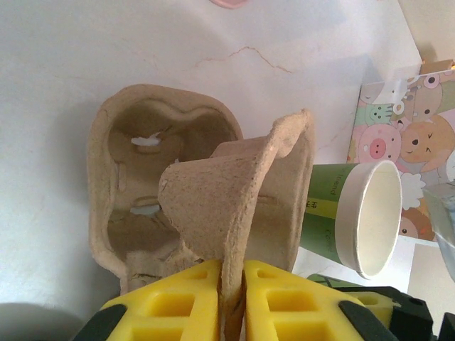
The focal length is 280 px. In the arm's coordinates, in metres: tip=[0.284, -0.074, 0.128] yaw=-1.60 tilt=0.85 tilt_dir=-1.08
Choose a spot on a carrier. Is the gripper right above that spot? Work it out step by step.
Carrier: pixel (213, 206)
Where the gripper would land: (110, 220)
Offset right in the image ≈ -0.001 m
Offset up in the image ≈ 0.022 m
Image right, in the arm's axes = (cos(yaw), sin(yaw)) = (cos(-1.60), sin(-1.60)) = (-0.029, -1.000)
Image up, in the arm's axes = (-sin(yaw), cos(yaw)) = (1.000, -0.029)
Move = offset right × image right + offset up × image up = -0.001 × (-0.029, -1.000) + 0.022 × (1.000, -0.029) = (0.022, 0.000) m
Target = tip + move = (0.284, -0.074) + (0.022, 0.000) = (0.306, -0.074) m
Distance to move = √(0.022² + 0.000²) = 0.022 m
Lined up (within 0.02 m)? 0.022 ≥ 0.02, so no
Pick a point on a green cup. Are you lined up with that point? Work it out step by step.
Green cup: pixel (359, 213)
Where the gripper would land: (110, 220)
Offset right in the image ≈ 0.114 m
Offset up in the image ≈ 0.000 m
Image right, in the arm's axes = (cos(yaw), sin(yaw)) = (cos(-1.60), sin(-1.60)) = (-0.029, -1.000)
Image up, in the arm's axes = (-sin(yaw), cos(yaw)) = (1.000, -0.029)
Move = offset right × image right + offset up × image up = 0.114 × (-0.029, -1.000) + 0.000 × (1.000, -0.029) = (-0.003, -0.114) m
Target = tip + move = (0.284, -0.074) + (-0.003, -0.114) = (0.281, -0.188) m
Distance to move = √((-0.003)² + (-0.114)²) = 0.114 m
Lined up (within 0.02 m)? 0.114 ≥ 0.02, so no
